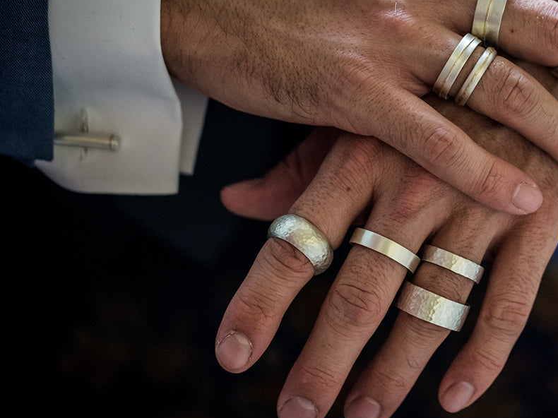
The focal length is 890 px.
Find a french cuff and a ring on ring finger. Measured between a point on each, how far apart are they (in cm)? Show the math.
French cuff: at (117, 47), depth ≈ 28.4 cm
Ring on ring finger: at (386, 248), depth ≈ 26.2 cm
Difference across the image ≈ 10.5 cm
Depth difference = 28.4 - 26.2 = 2.2 cm
Straight-line distance = √(difference across the image² + depth difference²) = √(10.5² + 2.2²) = 10.7 cm
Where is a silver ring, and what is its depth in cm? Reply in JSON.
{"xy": [491, 6], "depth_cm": 27.2}
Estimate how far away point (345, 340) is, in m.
0.257
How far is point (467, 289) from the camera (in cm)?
27.0
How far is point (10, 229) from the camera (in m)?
0.340
